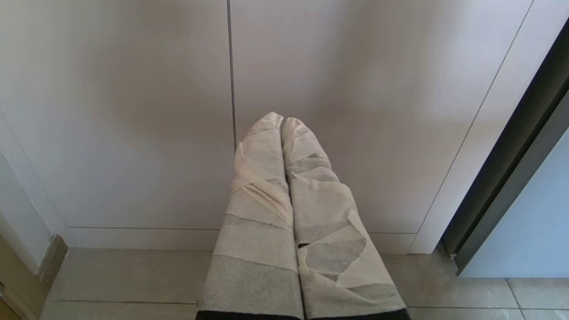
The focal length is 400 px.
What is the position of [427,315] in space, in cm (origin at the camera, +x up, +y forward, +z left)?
(-38.2, 104.9, -34.7)

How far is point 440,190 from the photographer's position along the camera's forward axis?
0.972 meters

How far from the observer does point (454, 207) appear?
1021mm

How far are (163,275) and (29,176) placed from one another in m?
0.417

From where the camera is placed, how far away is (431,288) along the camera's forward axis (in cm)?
109.3

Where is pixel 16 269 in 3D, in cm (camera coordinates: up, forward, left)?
(-24.0, 84.5, 58.9)

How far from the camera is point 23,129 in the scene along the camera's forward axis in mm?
754

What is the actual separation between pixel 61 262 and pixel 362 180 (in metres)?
0.813

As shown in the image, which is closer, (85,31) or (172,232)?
(85,31)

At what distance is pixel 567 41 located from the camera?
0.720m

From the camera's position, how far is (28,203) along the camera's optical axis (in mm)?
900

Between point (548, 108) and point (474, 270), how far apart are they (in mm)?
486

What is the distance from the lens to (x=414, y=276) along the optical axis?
3.655ft

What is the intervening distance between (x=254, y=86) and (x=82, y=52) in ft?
0.966

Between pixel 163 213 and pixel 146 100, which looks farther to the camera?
pixel 163 213

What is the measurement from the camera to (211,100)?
0.741 m

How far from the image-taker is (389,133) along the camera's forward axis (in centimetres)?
82.8

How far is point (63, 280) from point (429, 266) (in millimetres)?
967

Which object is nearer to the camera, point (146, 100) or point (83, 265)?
point (146, 100)

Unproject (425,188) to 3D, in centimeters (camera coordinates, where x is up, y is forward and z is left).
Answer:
(-6.5, 96.4, -31.6)

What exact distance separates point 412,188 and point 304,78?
0.407m
